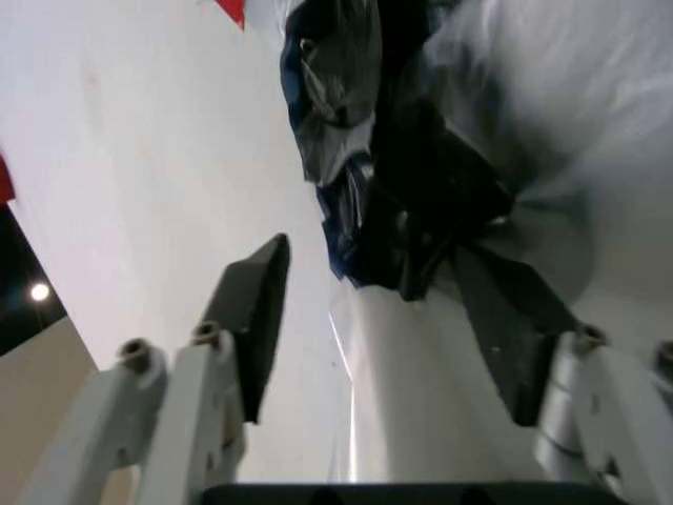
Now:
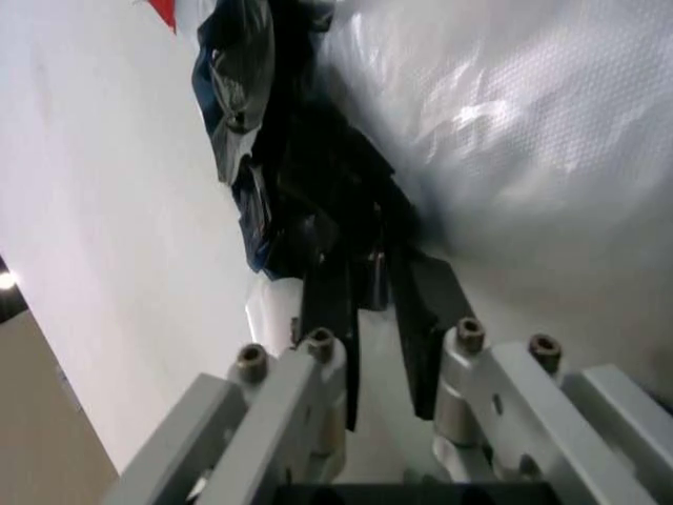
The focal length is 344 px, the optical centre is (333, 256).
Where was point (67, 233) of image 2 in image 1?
[112, 242]
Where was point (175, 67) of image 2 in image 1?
[241, 66]
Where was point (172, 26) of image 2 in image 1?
[241, 22]
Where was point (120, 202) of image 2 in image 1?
[171, 209]
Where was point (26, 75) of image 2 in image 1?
[74, 87]
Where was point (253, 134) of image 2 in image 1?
[366, 127]
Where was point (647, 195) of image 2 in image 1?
out of view
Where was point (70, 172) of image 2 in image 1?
[118, 181]
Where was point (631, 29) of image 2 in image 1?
out of view
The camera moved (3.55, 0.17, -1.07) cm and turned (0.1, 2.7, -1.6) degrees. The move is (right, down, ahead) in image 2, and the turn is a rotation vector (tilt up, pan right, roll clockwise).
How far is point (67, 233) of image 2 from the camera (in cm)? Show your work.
Same point in image 1: (112, 242)
Lens distortion: small
With the camera's turn undone = (112, 242) rotated by (-0.1, -2.7, 1.6) degrees = (89, 236)
Disparity in x = 89 - 67 = 22 px
Pixels from centre = 89 - 333 = -244 px
Depth = (focal length * move right - pixels from centre * move ahead) / disparity = (344 * 3.55 - (-244) * (-1.07)) / 22 = (1221.2 - 261.08) / 22 = 960.12 / 22 = 43.6 cm
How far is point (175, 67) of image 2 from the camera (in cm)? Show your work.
Same point in image 1: (241, 66)
Lens distortion: small, but non-square pixels can throw off triangulation
Depth: about 20.6 cm
